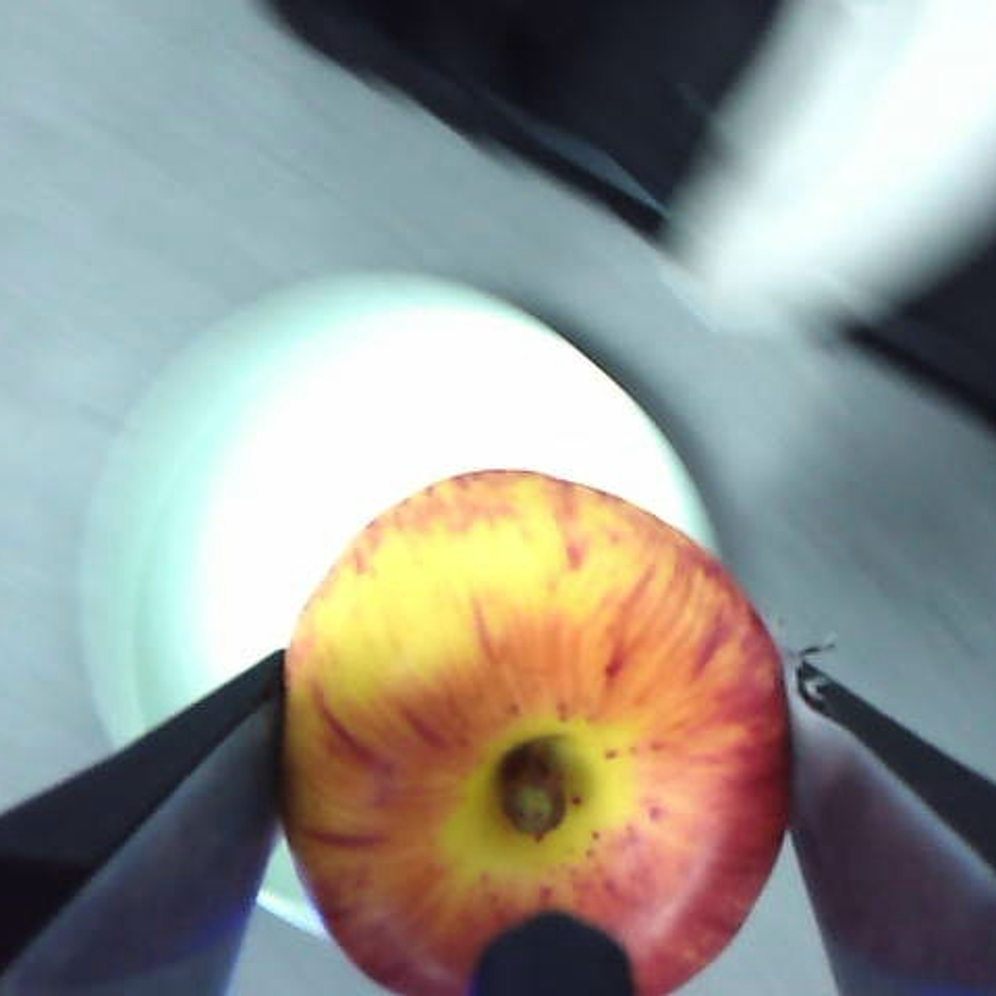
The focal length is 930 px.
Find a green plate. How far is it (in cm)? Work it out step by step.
Location: (380, 478)
Edges: (79, 558), (615, 382)
Apparent span = √((615 - 79)² + (558 - 382)²) = 564 px
True span ≈ 20.6 cm
Depth = focal length × true span / apparent span = 930 × 20.6 / 564 = 34.0 cm
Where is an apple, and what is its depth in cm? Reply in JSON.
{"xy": [536, 727], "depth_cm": 10.6}
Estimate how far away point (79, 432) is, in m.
0.35
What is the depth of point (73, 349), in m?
0.36
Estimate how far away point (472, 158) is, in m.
0.34
